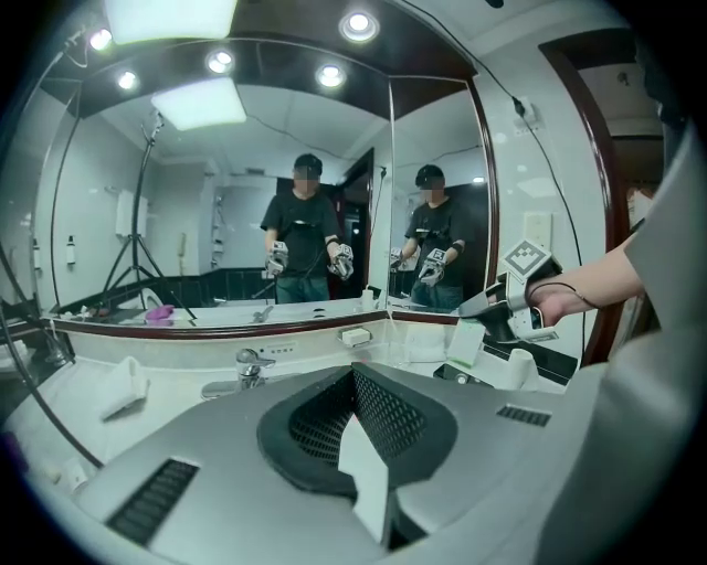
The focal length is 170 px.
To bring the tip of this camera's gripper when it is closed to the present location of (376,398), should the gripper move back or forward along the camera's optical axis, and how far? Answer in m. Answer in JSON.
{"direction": "back", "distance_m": 0.031}

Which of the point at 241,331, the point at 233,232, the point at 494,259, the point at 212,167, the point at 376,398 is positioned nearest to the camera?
the point at 376,398

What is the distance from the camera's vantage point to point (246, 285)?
218.6 centimetres

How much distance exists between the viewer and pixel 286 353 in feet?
1.484

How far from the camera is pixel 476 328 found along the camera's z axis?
443mm

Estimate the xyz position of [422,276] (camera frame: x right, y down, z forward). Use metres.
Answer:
(0.263, -0.010, 0.574)

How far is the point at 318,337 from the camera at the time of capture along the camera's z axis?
489 mm

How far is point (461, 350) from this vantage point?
46.0 cm

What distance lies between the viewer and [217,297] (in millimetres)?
1865

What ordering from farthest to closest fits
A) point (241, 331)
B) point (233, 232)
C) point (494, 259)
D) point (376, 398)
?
point (233, 232), point (494, 259), point (241, 331), point (376, 398)

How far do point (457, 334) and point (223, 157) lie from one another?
7.938 ft

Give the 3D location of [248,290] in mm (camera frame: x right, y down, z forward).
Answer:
(-1489, 172, 2212)

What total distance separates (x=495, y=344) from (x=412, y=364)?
324 millimetres

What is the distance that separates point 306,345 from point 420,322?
392 millimetres

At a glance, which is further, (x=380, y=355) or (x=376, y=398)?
(x=380, y=355)

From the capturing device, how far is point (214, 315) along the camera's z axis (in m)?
0.690

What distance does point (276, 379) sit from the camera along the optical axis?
382 millimetres

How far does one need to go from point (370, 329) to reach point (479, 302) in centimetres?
38.1

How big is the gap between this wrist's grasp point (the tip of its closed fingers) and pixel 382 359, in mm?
460

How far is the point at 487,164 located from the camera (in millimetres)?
429

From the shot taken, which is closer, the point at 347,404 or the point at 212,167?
the point at 347,404

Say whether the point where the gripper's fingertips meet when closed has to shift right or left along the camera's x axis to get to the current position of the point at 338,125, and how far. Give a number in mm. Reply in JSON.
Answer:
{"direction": "left", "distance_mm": 97}

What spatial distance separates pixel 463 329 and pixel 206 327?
767 mm

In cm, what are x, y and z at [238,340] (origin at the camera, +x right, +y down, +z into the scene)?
(-30.3, 16.7, 38.7)

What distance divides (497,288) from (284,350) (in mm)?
528

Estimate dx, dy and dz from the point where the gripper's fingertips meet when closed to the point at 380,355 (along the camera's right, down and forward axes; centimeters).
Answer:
(9.6, 20.7, 41.8)

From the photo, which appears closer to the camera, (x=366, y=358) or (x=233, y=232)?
(x=366, y=358)
